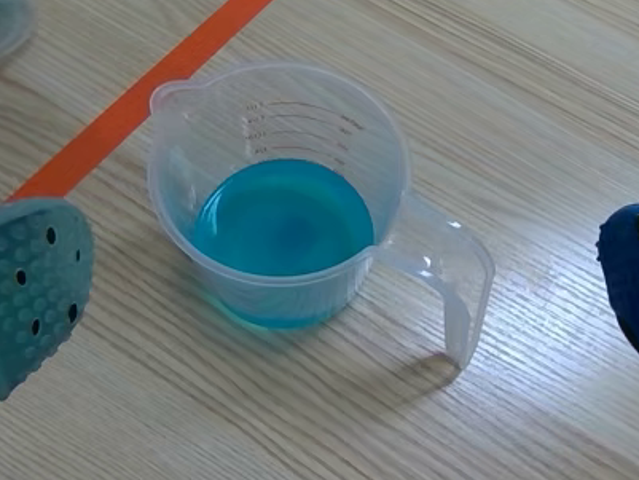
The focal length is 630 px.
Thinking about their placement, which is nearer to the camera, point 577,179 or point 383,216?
point 383,216

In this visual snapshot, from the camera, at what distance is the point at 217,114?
249 mm

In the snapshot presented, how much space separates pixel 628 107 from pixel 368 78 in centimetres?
15.9

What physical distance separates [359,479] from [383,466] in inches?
0.44

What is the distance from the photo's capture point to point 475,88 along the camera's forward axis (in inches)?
13.99

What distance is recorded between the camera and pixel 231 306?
28.1 centimetres

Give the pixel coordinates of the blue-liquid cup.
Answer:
[286,208]

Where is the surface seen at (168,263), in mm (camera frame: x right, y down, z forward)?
(-70, 11, 304)

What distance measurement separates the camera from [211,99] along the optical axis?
243 mm

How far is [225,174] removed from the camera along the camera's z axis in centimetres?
27.3

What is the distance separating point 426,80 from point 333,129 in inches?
5.18

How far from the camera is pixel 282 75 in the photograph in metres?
0.242

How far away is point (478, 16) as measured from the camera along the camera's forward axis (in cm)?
38.0

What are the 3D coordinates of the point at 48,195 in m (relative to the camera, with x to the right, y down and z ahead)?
(-0.128, -0.022, 0.316)

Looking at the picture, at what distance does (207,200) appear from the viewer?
268 mm

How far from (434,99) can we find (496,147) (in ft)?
0.149

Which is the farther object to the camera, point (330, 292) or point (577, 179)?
point (577, 179)

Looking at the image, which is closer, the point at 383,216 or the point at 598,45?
the point at 383,216
